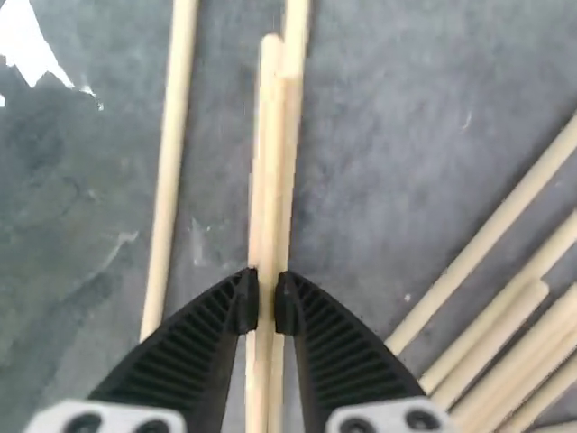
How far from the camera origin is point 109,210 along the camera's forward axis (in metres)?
0.118

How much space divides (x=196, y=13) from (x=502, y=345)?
0.453 ft

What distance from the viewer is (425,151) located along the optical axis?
4.65 inches

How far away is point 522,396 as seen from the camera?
5.66 inches

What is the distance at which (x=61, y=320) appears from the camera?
0.128 metres

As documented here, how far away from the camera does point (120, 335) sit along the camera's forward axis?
0.131 meters

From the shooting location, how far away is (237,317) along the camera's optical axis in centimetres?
10.8

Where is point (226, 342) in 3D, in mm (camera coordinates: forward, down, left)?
(99, 31, 17)

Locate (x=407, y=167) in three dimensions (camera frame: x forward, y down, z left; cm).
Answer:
(11.9, -1.5, -3.2)

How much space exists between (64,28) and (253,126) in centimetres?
5.2

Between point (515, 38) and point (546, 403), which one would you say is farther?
point (546, 403)

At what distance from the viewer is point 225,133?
11.3 cm

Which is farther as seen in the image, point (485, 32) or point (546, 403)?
point (546, 403)

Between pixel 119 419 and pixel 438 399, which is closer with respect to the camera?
pixel 119 419

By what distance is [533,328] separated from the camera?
0.137 metres

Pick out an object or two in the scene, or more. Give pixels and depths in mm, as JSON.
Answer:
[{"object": "bench", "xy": [405, 108], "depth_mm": 114}]

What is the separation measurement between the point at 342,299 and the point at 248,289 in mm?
35

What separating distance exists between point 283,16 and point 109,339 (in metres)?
0.110
